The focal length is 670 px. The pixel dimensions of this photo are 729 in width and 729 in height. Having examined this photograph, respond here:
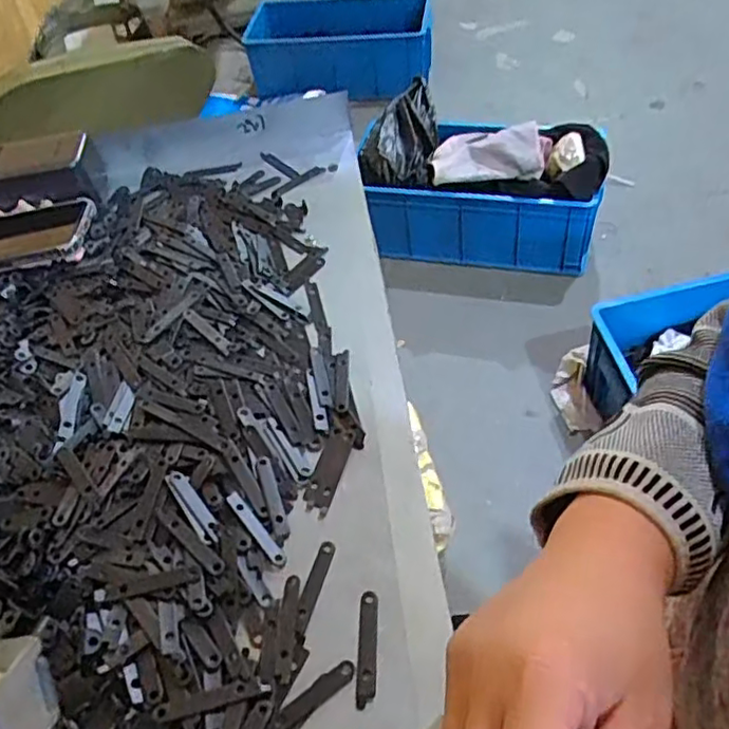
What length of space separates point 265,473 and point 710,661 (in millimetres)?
238

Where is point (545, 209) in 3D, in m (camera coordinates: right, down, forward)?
(0.400, -0.341, 1.484)

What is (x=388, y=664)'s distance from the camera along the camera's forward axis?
323mm

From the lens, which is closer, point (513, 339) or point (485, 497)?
point (485, 497)

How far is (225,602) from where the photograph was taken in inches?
13.59

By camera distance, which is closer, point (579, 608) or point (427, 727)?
point (579, 608)

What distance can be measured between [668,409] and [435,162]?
1.325 m

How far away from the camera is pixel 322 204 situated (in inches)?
22.02

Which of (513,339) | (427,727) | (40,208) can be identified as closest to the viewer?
(427,727)

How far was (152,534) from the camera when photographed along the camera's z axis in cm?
36.9

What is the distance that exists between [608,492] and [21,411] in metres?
0.363

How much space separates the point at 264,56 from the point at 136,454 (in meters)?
2.405

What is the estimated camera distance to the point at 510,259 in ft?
5.297

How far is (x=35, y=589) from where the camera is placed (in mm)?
354

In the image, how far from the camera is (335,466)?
39.6 centimetres

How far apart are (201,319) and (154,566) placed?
0.182 metres

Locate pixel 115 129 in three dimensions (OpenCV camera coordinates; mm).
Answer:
(-567, -536, 1533)

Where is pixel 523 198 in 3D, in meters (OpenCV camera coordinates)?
(0.354, -0.370, 1.497)

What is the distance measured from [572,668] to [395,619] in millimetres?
127

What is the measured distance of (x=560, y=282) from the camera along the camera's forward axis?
1.611m

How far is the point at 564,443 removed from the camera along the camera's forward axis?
4.450 feet

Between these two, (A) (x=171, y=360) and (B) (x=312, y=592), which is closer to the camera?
(B) (x=312, y=592)

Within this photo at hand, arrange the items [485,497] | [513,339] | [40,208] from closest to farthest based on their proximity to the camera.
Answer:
[40,208] → [485,497] → [513,339]
